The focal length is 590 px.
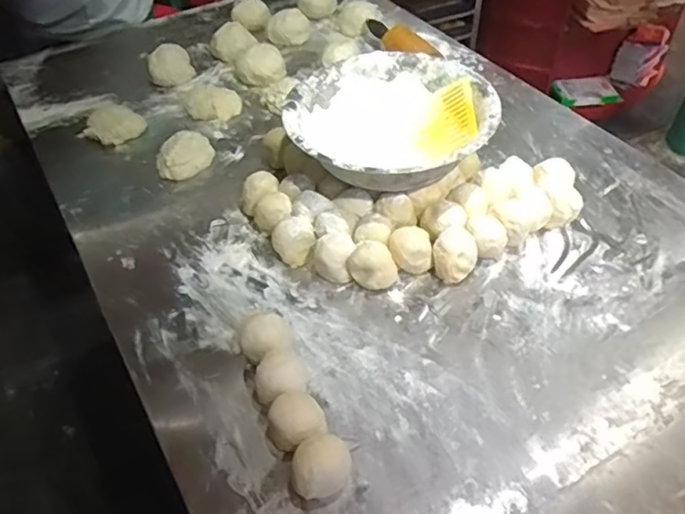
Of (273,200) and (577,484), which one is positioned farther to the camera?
(273,200)

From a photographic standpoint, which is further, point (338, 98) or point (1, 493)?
point (1, 493)

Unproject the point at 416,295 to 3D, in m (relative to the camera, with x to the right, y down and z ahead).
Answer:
(0.091, 0.048, 0.725)

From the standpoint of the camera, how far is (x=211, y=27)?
1.277 meters

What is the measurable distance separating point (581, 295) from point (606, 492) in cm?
24.3

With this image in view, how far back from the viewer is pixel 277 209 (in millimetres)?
773

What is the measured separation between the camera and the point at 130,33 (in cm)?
125.3

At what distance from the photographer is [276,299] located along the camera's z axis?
733mm

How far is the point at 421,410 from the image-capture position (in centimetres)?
61.6

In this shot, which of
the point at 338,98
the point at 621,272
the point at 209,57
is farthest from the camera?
the point at 209,57

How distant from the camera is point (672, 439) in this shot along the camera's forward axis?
58.8 centimetres

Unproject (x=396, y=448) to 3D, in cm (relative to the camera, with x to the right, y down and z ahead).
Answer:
(5.5, 19.2, 59.0)

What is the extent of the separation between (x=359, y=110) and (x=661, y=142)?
1.710m

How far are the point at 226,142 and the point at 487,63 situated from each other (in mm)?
508

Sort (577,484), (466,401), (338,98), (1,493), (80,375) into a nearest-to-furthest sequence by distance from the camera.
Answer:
(577,484), (466,401), (338,98), (1,493), (80,375)

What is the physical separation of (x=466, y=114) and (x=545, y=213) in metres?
0.168

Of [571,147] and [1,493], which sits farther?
[1,493]

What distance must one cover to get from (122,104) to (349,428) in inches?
29.61

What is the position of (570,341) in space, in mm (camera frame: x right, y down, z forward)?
(260, 96, 671)

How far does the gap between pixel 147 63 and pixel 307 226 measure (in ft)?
1.965

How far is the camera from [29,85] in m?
1.110

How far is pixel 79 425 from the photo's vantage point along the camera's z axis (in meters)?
1.551

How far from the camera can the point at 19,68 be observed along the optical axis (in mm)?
1154
